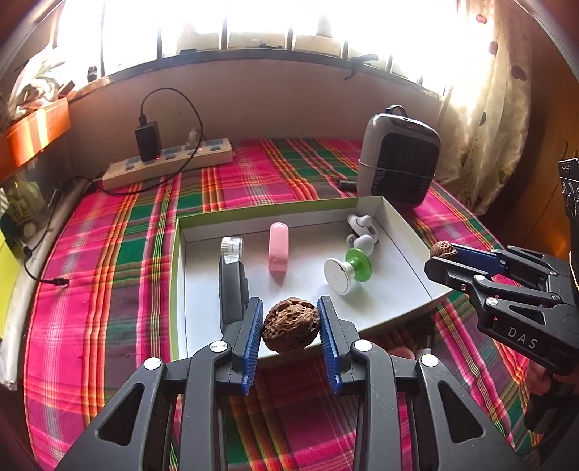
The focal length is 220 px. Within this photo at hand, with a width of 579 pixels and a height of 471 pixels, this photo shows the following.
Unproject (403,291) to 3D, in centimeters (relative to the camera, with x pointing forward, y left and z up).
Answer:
(20.2, -11.5, -4.5)

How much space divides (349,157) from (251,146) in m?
0.208

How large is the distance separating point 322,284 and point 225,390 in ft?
0.488

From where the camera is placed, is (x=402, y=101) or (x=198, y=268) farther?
(x=402, y=101)

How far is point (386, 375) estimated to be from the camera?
0.196 ft

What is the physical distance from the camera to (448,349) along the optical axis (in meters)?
0.157

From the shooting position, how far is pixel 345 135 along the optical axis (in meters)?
0.519

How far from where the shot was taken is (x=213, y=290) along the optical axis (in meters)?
0.187

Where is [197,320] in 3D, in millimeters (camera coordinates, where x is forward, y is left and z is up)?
(165, 75, -60)

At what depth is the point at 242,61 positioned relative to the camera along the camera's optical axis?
0.331 m

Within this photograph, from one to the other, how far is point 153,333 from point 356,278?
18.6 cm

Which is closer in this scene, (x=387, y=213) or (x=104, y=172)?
(x=387, y=213)

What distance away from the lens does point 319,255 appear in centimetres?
22.7

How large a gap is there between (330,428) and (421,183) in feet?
1.006

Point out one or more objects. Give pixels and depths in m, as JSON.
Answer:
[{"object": "white tray", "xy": [405, 232], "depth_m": 0.227}]

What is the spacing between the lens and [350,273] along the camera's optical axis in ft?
0.602

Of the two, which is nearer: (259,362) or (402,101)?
(259,362)

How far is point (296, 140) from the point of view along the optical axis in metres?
0.478
